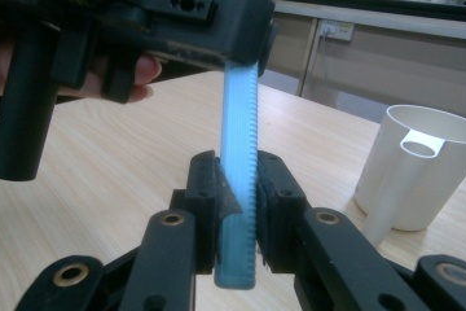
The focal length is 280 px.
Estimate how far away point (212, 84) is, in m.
0.58
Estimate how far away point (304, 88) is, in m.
1.72
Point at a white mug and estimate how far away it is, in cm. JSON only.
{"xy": [426, 152], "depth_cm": 19.5}
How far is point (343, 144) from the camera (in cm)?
39.8
